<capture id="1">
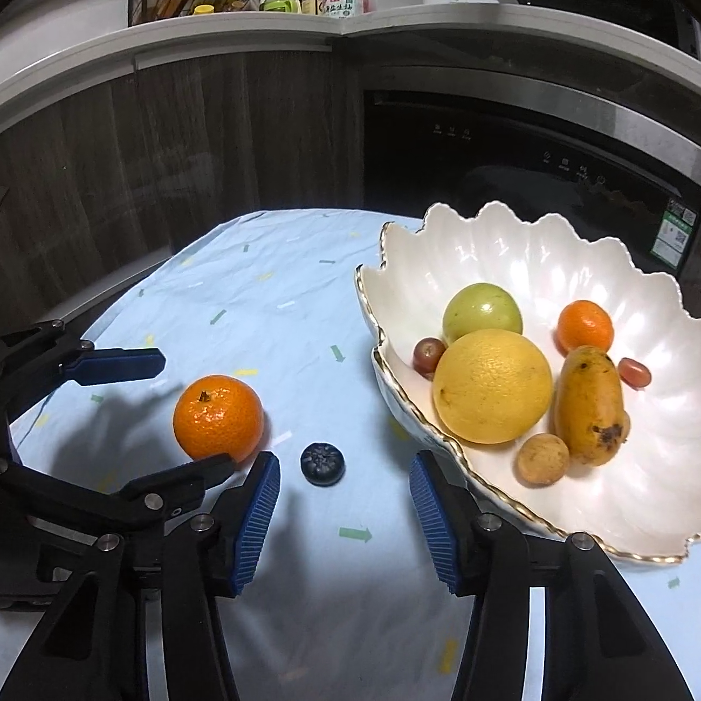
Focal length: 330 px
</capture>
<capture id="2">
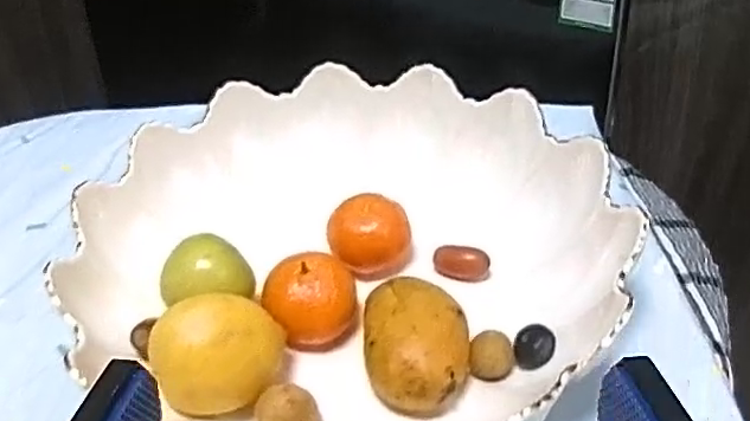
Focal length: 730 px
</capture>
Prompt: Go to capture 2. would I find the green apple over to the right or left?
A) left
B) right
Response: A) left

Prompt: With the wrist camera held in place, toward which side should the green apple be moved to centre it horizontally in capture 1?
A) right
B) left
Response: B) left

